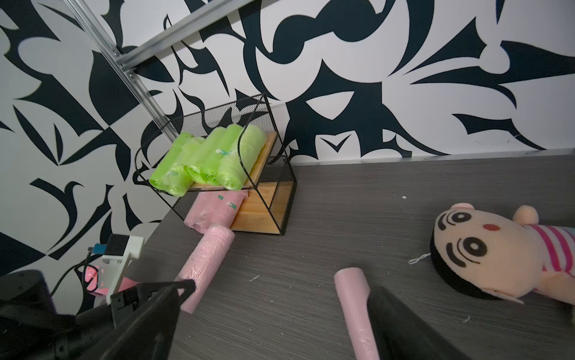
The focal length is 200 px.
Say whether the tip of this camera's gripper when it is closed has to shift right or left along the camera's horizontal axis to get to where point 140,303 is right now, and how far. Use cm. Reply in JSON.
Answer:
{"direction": "left", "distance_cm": 18.3}

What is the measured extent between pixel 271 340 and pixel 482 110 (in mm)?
578

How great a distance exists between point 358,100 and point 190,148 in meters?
0.40

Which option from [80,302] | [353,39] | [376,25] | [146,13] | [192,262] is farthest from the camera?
[80,302]

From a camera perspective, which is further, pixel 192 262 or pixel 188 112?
pixel 188 112

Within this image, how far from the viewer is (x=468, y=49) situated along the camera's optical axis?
0.36m

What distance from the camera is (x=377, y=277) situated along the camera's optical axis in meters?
0.35

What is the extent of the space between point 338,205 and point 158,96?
2.175 ft

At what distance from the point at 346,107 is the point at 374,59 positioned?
0.356 feet

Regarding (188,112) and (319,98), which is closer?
(319,98)

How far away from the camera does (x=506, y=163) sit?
1.303ft

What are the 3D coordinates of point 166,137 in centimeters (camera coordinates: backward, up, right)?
(-77.2, 15.7, -42.3)

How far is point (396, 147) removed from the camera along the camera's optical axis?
513 millimetres

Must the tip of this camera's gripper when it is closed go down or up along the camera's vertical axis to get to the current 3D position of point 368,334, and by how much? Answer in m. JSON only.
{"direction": "down", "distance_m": 0.140}

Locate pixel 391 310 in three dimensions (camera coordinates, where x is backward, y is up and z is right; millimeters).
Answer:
(-80, -48, 46)

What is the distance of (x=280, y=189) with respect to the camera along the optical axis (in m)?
0.56

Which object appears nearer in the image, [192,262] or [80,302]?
[192,262]

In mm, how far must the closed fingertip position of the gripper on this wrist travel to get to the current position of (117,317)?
273

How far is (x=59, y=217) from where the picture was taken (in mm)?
522

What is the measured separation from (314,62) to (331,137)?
0.19m

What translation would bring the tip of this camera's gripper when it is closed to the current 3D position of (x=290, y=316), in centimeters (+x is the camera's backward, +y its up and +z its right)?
(-26.2, -17.2, 2.5)

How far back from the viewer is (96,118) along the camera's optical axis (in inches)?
23.04

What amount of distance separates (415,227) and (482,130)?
0.848 feet

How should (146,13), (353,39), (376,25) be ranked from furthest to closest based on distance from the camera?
(146,13)
(353,39)
(376,25)

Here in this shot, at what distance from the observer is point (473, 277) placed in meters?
0.24

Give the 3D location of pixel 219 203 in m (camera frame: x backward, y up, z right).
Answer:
(-0.556, -0.055, -0.157)

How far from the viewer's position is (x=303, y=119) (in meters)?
0.56
